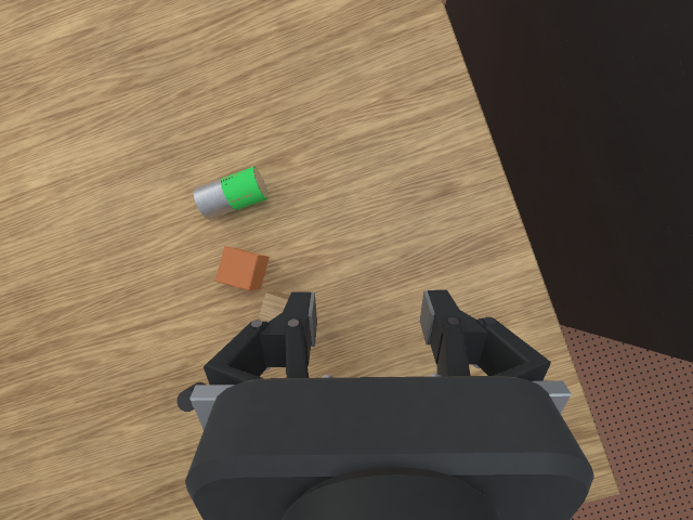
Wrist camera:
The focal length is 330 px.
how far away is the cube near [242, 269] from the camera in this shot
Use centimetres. 30.5 centimetres
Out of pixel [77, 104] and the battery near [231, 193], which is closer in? the battery near [231, 193]
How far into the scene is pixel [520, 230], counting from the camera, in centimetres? 32.0 centimetres
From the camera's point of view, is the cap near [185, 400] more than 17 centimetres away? yes
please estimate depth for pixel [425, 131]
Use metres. 0.330 metres
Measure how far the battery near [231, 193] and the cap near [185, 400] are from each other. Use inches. 7.8 inches
